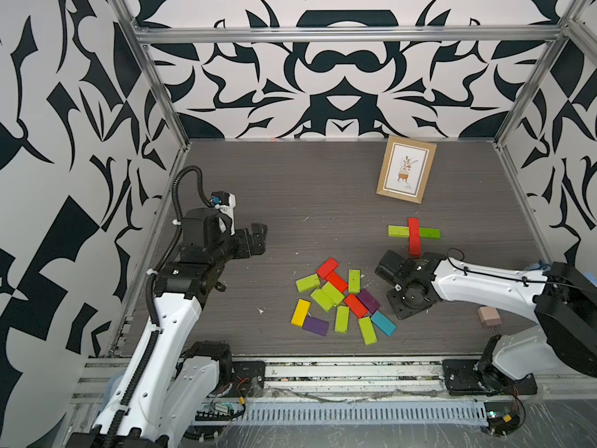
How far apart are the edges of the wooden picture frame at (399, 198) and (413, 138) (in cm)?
19.3
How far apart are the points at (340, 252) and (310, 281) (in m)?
0.118
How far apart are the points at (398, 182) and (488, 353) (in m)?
0.517
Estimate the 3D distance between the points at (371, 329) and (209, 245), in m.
0.462
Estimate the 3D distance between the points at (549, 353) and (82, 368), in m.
0.952
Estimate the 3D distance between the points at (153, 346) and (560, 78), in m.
1.192
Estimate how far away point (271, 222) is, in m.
1.019
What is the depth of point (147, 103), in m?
1.029
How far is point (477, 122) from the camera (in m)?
1.215
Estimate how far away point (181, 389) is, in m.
0.553
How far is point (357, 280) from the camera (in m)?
0.896
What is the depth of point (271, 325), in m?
0.839
